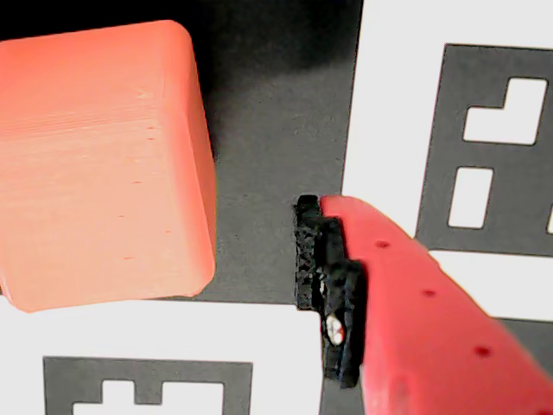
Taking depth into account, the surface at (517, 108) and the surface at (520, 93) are 2 millimeters apart.
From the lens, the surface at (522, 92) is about 78 millimeters away.
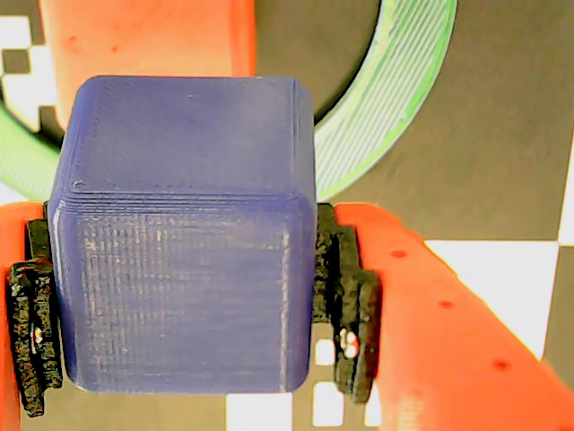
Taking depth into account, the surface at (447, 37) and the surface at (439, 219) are 32 millimeters apart.
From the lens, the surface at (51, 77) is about 92 millimeters away.
